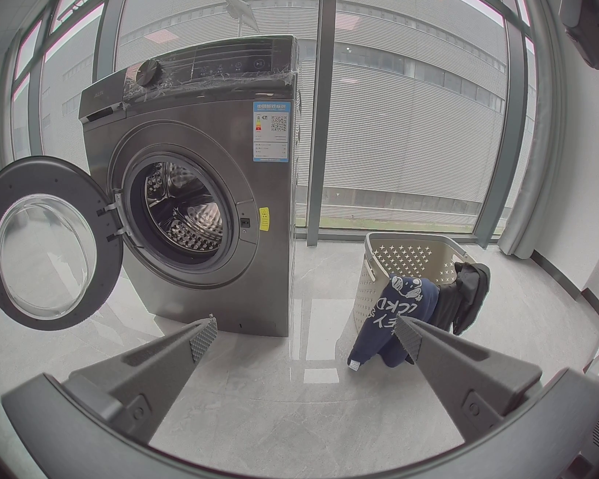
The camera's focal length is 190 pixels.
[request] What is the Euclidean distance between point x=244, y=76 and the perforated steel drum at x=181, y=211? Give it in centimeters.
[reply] 44.0
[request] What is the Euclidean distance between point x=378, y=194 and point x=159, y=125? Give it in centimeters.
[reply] 120.6
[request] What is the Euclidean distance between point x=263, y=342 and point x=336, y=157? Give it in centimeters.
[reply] 102.6
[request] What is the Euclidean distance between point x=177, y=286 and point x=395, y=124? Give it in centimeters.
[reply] 133.3
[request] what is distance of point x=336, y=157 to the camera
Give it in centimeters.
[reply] 106.1
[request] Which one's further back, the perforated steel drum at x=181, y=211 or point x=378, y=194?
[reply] point x=378, y=194
